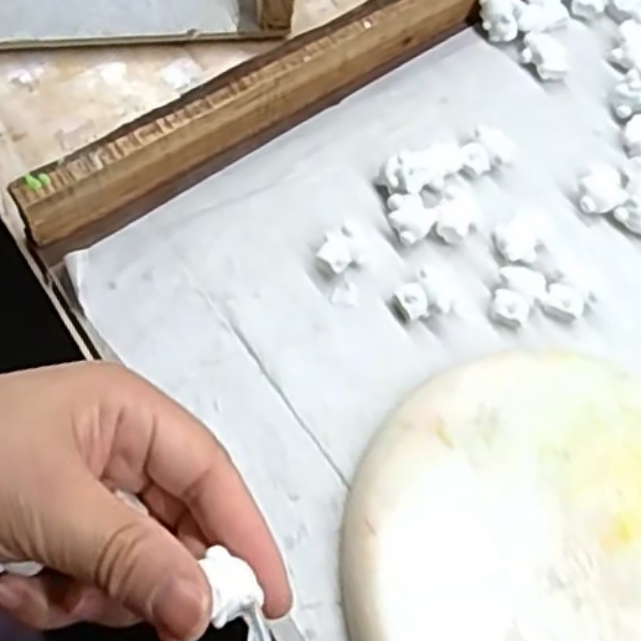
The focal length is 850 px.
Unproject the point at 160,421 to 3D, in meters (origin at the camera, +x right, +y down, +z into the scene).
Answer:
(-0.049, 0.029, 0.265)

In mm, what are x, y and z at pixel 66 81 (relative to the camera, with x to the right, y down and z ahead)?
(-130, -122, 412)

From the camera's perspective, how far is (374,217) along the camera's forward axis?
393 millimetres

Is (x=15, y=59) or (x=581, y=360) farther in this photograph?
(x=15, y=59)

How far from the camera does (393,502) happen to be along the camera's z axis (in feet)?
1.094

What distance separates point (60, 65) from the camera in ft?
1.360

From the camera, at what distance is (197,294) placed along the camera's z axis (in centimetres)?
37.1

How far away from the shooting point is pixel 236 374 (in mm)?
363

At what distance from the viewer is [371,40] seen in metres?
0.401

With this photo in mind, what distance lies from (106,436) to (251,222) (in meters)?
0.156

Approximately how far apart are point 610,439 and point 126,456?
189 mm

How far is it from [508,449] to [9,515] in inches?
7.43

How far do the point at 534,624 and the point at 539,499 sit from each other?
42mm

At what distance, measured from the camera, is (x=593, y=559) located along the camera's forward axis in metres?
0.333

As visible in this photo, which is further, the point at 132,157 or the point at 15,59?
the point at 15,59

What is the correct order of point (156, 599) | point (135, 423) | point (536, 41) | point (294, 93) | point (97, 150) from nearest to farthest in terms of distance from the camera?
point (156, 599) → point (135, 423) → point (97, 150) → point (294, 93) → point (536, 41)

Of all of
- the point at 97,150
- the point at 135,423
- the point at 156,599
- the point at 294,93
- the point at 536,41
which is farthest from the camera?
the point at 536,41

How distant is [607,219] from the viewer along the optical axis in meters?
0.404

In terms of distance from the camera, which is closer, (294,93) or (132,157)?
(132,157)

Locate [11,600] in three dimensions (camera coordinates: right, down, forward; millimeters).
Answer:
(-91, 79, 261)

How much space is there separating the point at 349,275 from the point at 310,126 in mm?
82

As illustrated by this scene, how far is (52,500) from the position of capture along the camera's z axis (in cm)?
23.6

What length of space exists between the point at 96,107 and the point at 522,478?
25.7 centimetres
